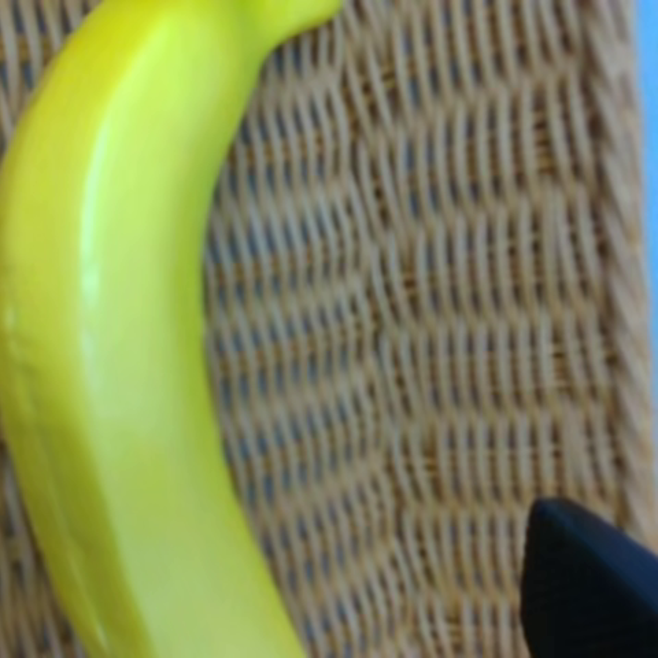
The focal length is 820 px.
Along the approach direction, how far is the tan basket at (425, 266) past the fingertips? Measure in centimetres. 8.7 cm.
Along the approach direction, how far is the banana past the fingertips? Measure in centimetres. 3.4 cm.
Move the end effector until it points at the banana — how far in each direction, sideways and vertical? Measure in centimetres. 1.9 cm to the left and 5.4 cm up.
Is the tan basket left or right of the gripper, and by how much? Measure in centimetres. 4.4 cm to the right.
